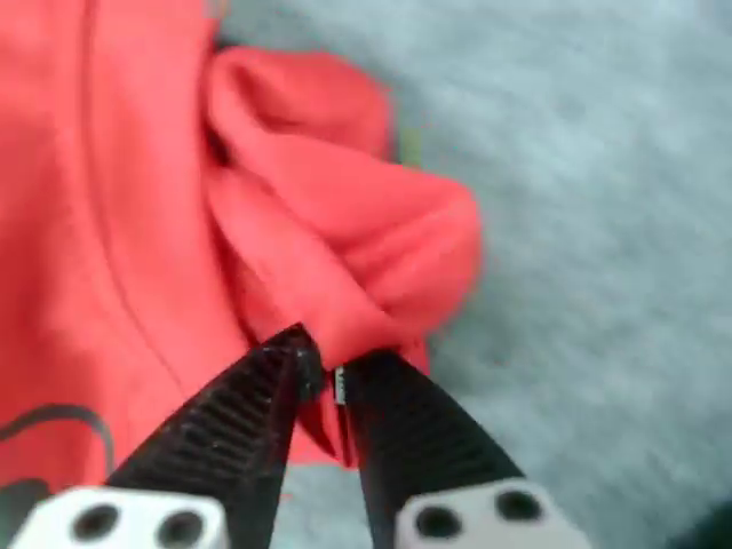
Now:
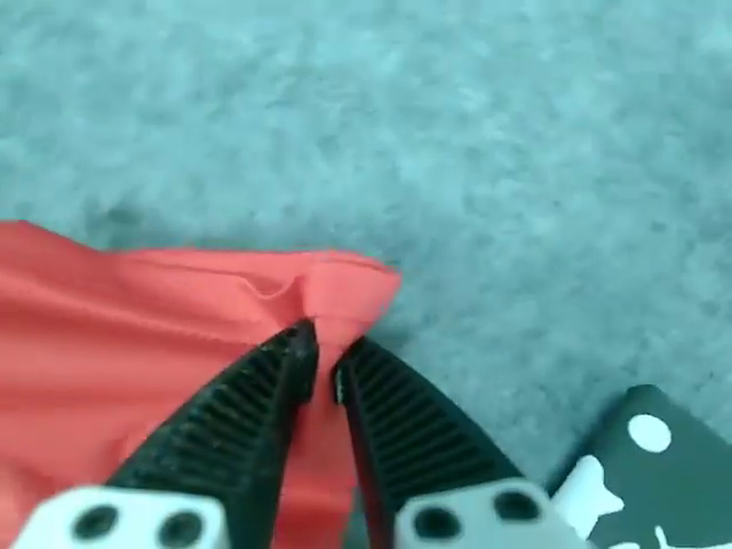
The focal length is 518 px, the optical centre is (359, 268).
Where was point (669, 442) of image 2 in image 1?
out of view
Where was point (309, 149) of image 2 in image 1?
[544, 116]
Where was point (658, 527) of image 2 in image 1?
out of view
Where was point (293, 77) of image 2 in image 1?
[537, 23]
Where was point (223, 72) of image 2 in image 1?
[449, 21]
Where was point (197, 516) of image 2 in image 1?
on the gripper
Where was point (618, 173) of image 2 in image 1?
out of view
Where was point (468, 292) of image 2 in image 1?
[713, 286]
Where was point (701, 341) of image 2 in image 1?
out of view
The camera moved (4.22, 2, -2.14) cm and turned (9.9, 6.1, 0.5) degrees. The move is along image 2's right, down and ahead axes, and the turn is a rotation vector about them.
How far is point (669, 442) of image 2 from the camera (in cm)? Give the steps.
Same point in image 1: out of view, so can't triangulate
Depth ≈ 15.2 cm
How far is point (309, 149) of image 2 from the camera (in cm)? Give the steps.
Same point in image 1: (544, 116)
Lens distortion: small
With the camera's turn undone = (544, 116) rotated by (-9.9, -6.1, -0.5) degrees = (478, 211)
Shift in x = 478 − 309 = 169 px
Pixels from centre = 478 − 359 = 119 px
Depth = (focal length × move right − pixels from centre × move ahead) ÷ shift = (518 × 4.22 − 119 × (-2.14)) ÷ 169 = (2185.96 − (-254.66)) ÷ 169 = 2440.62 ÷ 169 = 14.4 cm
